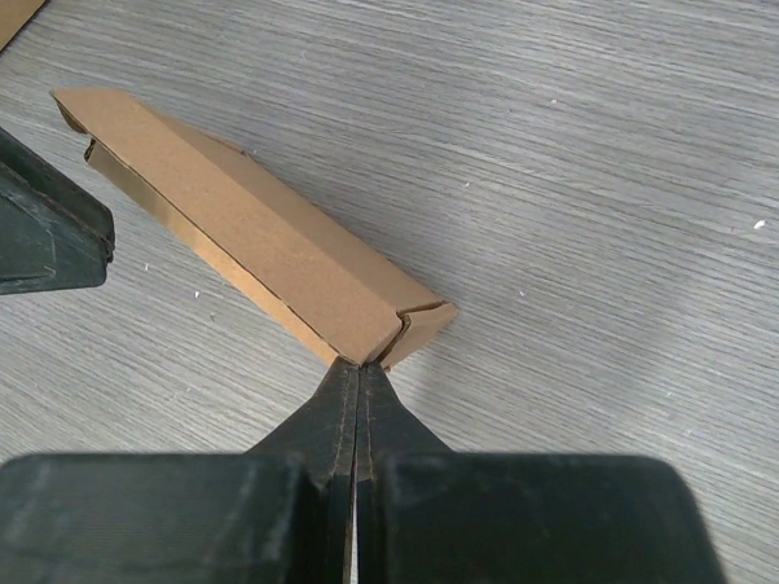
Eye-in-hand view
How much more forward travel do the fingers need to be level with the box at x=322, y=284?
0.6 inches
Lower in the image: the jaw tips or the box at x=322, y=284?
The jaw tips
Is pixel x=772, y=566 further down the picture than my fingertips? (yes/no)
Yes
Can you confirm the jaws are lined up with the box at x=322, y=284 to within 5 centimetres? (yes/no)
Yes
